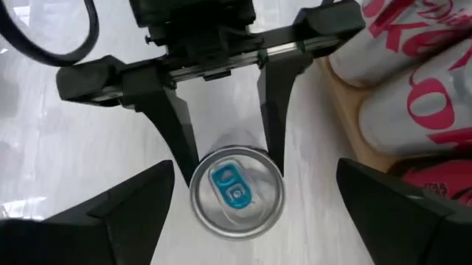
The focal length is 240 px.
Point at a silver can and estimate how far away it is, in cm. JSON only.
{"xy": [237, 183], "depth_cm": 13.9}
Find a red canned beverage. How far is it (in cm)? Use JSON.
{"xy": [414, 26], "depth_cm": 14.9}
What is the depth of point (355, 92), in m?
0.24
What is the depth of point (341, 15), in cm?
14.1
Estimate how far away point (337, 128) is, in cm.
28.4
